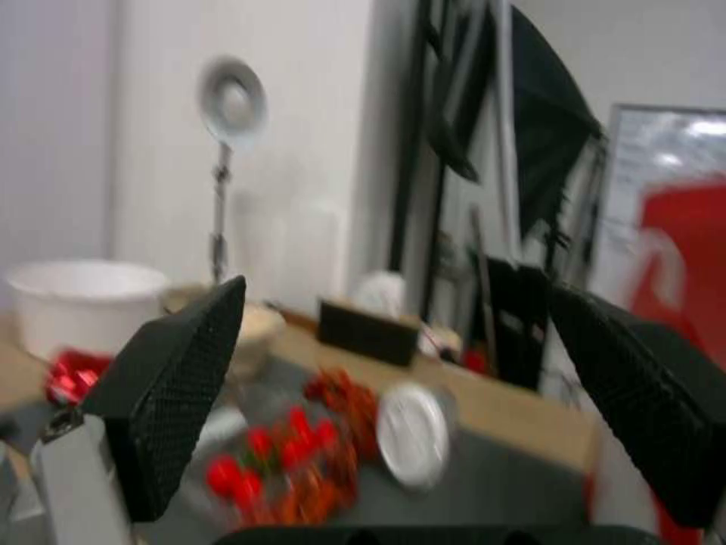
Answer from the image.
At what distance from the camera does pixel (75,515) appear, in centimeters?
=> 5.6 centimeters.
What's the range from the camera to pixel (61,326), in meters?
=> 0.477 meters.
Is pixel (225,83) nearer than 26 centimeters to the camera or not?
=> No.
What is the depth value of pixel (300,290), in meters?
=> 0.802 meters.
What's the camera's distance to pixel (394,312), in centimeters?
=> 63.3 centimeters.
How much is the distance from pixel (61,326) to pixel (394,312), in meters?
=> 0.477 meters.
